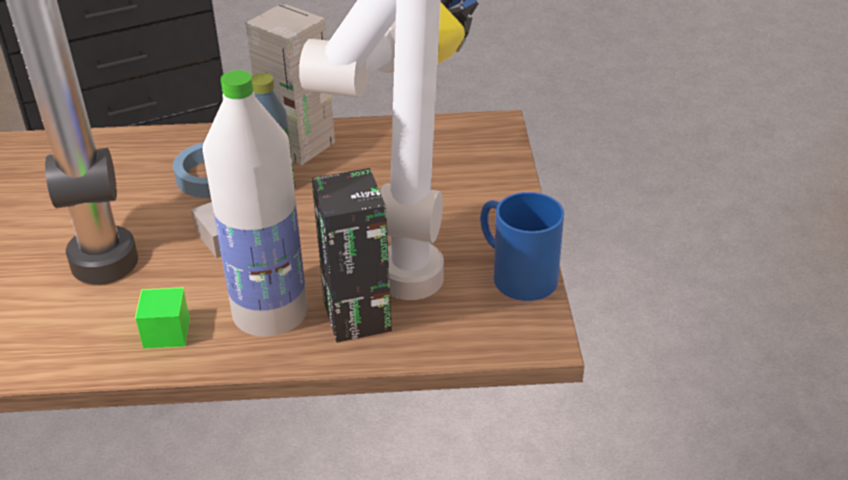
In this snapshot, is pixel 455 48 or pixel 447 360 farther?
pixel 455 48

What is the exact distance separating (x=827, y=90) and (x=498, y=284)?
2361 mm

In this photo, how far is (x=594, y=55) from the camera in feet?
11.232

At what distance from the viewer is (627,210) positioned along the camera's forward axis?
277.4cm

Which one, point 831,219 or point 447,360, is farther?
point 831,219

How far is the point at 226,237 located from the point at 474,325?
299 millimetres

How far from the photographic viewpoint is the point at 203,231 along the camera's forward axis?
1.307 meters

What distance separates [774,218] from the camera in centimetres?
273.8

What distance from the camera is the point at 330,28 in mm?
3596

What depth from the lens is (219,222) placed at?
43.57 inches

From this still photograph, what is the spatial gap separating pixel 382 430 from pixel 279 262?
1132 millimetres

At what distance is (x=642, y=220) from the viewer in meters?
2.740

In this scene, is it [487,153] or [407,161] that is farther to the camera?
[487,153]

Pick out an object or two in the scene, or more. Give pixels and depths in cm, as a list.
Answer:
- bottle (255, 212): 107.9 cm

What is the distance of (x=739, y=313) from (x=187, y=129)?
1470 mm

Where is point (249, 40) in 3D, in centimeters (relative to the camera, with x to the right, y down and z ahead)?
(-23.0, -26.3, 138.0)

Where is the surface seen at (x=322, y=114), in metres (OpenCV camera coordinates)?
(-0.140, -0.174, 1.446)

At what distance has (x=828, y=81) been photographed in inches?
128.91
